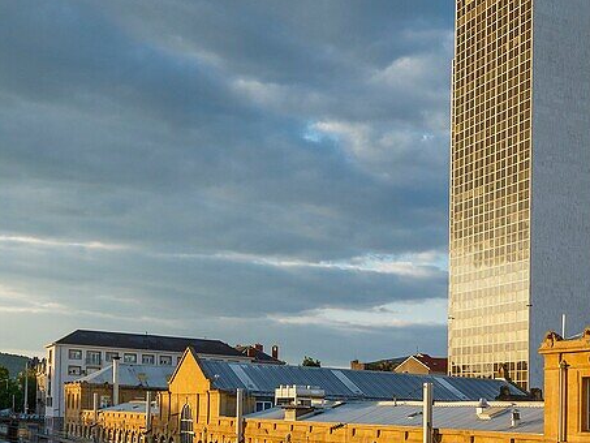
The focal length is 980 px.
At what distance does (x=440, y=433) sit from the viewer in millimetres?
42857

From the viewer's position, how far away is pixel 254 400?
253 feet

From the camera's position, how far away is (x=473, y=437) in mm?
40384

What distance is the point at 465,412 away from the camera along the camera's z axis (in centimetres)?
4867

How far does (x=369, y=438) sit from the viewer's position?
49721 millimetres

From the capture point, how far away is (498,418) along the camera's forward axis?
43798 millimetres

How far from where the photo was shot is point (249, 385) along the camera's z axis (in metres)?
79.8
